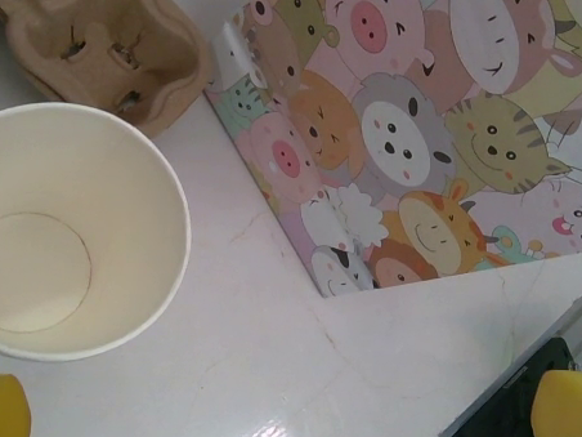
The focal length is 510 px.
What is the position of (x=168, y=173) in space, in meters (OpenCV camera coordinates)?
(-0.047, -0.017, 0.190)

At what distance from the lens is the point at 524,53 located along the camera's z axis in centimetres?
19.8

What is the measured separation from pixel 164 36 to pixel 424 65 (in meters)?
0.175

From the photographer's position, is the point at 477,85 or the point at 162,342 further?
the point at 162,342

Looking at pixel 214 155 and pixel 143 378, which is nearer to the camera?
pixel 143 378

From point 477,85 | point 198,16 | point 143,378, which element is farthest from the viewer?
point 198,16

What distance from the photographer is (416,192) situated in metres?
0.274

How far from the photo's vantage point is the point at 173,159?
1.162 feet

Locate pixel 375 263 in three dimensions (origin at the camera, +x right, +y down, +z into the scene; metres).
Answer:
(0.054, 0.029, 0.330)

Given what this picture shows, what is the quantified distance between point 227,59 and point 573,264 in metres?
0.506

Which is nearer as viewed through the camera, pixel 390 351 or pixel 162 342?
pixel 162 342

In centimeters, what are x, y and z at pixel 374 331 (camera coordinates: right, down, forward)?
(6.8, 9.3, 41.9)

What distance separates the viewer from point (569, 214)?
8.76 inches

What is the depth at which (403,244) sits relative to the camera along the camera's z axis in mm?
302

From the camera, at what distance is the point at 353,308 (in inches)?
16.25

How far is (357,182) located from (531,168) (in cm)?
10.3

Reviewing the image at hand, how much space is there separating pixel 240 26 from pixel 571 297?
506 mm

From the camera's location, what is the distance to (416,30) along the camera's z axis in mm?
227

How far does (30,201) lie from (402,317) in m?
0.314

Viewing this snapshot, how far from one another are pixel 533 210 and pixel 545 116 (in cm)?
4.6

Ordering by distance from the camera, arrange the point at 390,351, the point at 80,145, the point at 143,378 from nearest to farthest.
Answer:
1. the point at 80,145
2. the point at 143,378
3. the point at 390,351

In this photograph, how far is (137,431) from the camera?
296 millimetres

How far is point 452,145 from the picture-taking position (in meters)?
0.243
